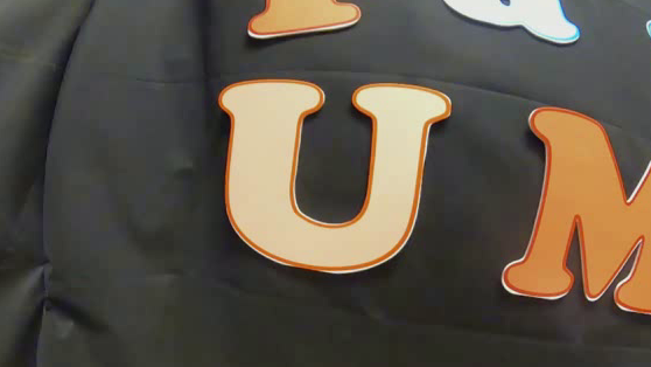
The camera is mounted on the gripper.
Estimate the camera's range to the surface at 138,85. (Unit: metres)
0.587 m
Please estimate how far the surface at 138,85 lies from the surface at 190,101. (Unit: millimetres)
102 mm
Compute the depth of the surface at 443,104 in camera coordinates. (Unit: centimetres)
52.8 cm
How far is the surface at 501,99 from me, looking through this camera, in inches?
20.2 in
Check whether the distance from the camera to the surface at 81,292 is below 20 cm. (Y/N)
N
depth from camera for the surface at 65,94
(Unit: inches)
20.2 in
